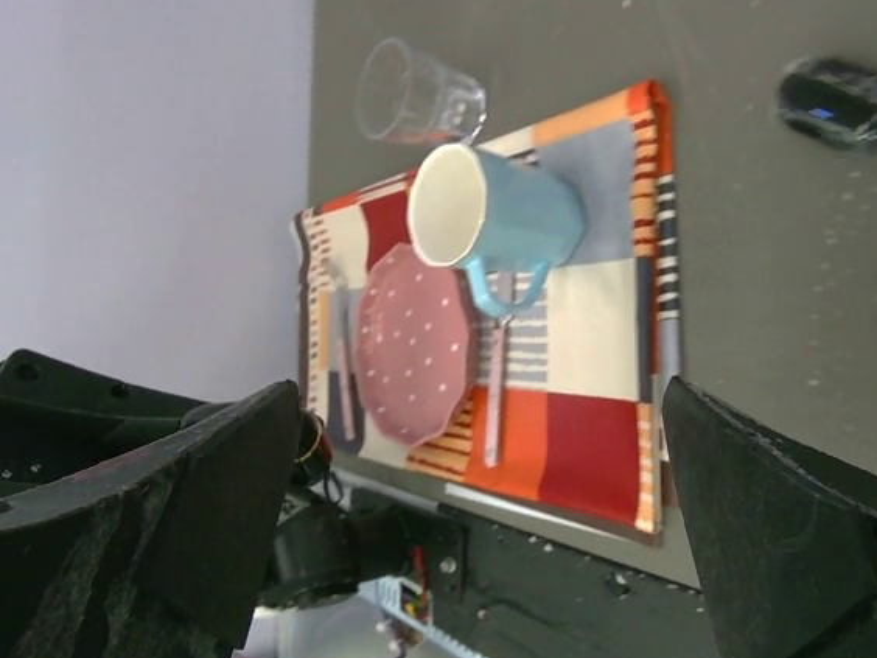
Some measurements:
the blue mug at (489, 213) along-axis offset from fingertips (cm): 20.8
